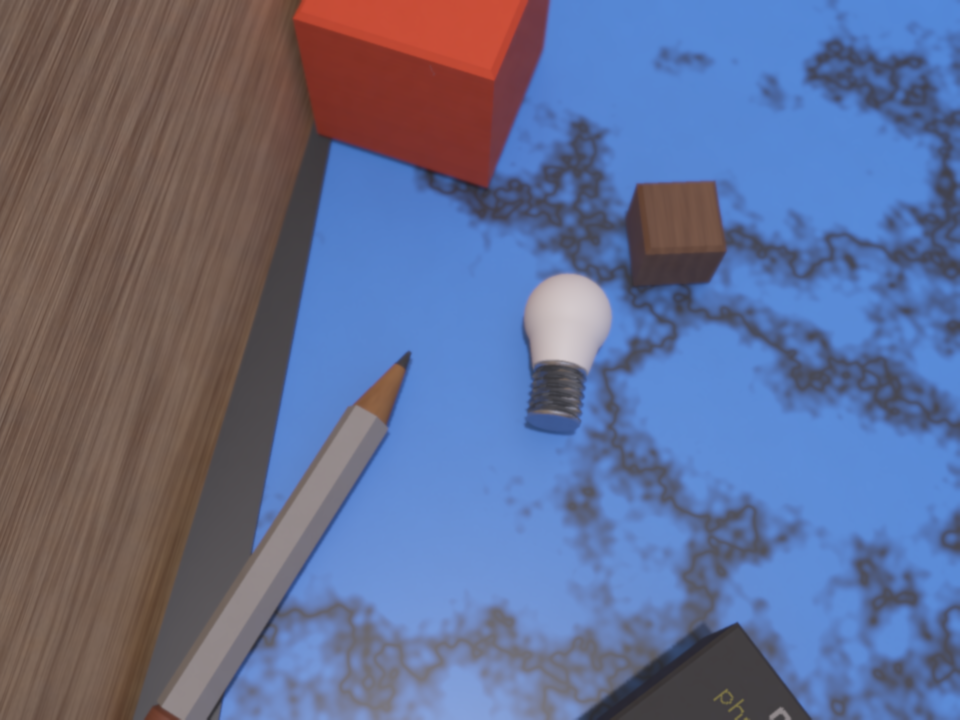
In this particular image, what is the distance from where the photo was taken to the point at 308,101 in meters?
0.240

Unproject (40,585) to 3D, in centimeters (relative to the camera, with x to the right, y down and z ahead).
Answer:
(-6.3, 3.2, 14.5)

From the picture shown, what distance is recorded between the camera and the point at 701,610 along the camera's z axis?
209 mm

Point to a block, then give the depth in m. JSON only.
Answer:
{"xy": [675, 232], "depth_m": 0.221}

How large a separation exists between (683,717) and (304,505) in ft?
0.272

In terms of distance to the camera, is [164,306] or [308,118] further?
[308,118]

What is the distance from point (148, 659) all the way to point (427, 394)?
7.9 centimetres

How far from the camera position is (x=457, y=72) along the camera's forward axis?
20.5 cm

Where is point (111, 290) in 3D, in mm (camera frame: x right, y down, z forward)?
(-55, -10, 150)

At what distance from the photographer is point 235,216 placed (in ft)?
0.662

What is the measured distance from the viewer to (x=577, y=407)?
21.2 cm

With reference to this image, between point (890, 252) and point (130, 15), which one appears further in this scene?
point (890, 252)

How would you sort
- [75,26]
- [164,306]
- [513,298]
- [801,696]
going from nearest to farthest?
[75,26] < [164,306] < [801,696] < [513,298]

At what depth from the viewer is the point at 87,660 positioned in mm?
168

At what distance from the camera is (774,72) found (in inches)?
10.19

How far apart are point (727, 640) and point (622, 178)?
0.116m

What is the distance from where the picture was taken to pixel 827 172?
0.248 m

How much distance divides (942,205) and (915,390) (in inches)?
1.96
